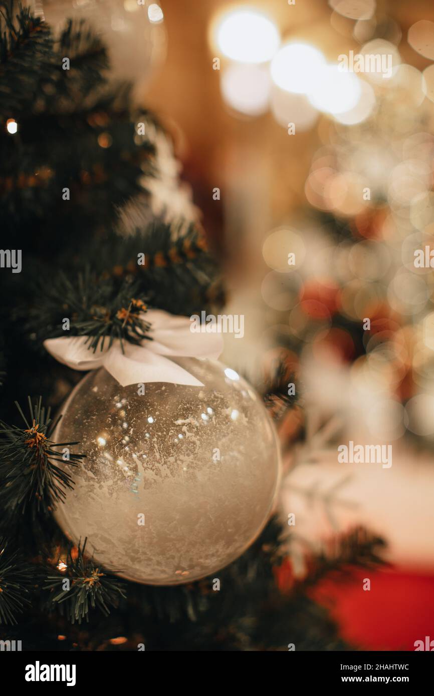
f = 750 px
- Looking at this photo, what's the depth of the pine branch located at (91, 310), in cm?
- The pine branch located at (91, 310) sits about 34.7 cm away.
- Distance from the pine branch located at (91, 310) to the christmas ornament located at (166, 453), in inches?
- Looks like 3.1 in.
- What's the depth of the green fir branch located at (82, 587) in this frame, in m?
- 0.310 m, roughly.
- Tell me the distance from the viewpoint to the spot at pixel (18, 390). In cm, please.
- 38.0 cm or so.
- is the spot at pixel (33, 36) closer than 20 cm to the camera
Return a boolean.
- False
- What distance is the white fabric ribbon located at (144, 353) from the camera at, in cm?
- Approximately 33.6 cm.
